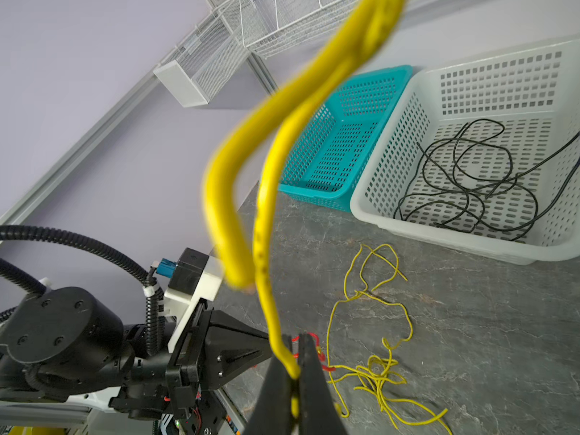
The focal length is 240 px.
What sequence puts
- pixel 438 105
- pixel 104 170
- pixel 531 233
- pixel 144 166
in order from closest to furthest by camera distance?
1. pixel 531 233
2. pixel 438 105
3. pixel 104 170
4. pixel 144 166

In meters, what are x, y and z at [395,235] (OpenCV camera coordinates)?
(0.193, 0.030, 0.443)

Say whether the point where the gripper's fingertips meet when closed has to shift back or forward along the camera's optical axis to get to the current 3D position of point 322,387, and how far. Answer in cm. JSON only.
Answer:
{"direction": "back", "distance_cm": 2.7}

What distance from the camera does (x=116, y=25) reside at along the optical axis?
21.81 inches

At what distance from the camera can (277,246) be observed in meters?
0.60

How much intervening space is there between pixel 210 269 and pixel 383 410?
0.950 feet

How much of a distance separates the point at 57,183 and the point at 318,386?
68.1 cm

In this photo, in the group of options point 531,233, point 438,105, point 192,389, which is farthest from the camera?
point 438,105

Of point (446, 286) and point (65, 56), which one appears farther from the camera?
point (65, 56)

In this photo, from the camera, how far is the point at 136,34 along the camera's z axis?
1.904 ft

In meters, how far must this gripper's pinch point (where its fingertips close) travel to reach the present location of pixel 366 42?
0.10

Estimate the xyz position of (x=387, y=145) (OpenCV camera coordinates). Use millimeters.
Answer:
(179, -124, 439)

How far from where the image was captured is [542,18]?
37.9 centimetres

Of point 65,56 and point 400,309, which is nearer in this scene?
point 400,309

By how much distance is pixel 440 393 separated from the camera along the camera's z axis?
0.999 ft

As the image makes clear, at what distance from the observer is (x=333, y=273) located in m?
0.47

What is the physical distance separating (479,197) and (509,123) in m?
0.16

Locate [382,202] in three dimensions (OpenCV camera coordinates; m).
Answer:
(0.167, -0.026, 0.436)

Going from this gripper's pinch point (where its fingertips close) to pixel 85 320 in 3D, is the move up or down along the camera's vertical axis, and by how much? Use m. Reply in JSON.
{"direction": "down", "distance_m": 0.035}

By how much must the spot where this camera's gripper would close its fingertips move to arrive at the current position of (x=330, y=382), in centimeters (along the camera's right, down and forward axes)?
(6.2, 18.8, 28.2)

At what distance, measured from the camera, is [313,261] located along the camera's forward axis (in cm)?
51.5

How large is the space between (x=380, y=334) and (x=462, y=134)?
38.4cm

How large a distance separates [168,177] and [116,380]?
1.713 feet

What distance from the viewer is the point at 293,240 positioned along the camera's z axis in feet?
1.90

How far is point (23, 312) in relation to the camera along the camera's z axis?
21.4 cm

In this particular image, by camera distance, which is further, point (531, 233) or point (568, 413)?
point (531, 233)

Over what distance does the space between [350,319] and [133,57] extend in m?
0.73
